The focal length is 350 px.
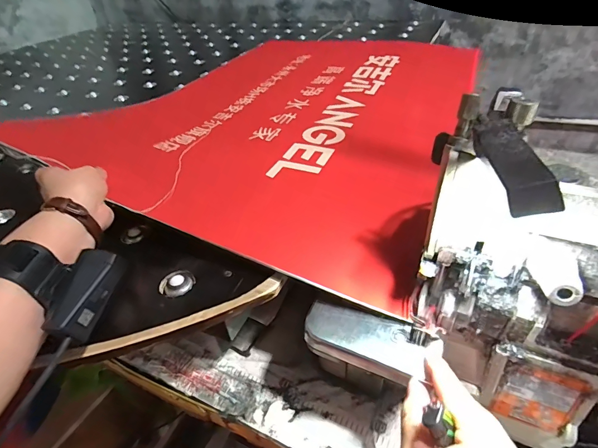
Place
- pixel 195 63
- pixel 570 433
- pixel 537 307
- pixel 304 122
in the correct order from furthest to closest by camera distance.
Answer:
pixel 195 63
pixel 304 122
pixel 570 433
pixel 537 307

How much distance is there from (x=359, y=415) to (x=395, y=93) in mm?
556

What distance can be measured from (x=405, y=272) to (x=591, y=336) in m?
0.134

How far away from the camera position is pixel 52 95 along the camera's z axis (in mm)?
860

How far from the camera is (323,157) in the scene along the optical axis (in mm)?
500

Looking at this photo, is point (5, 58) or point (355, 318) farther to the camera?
point (5, 58)

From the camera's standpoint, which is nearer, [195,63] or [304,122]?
[304,122]

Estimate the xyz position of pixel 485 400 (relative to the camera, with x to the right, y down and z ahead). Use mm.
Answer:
(158, 151, 307)

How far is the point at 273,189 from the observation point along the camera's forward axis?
0.441 meters

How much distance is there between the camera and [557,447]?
0.300 meters

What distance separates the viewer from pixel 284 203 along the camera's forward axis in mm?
418

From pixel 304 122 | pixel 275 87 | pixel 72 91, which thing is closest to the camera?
pixel 304 122

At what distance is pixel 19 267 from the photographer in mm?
258

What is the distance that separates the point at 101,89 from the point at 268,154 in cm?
61.9

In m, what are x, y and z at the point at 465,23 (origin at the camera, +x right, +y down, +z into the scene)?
(0.674, -0.816, 1.463)

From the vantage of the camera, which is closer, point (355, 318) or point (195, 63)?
point (355, 318)

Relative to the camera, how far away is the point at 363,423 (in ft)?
1.109

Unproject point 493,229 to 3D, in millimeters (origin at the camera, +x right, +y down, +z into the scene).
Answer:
(134, 4, 250)

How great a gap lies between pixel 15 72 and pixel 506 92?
181.0 cm

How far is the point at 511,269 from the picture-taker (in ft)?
0.822

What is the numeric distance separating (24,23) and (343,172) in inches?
84.30

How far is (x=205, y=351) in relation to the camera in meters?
0.400

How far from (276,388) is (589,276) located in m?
0.285
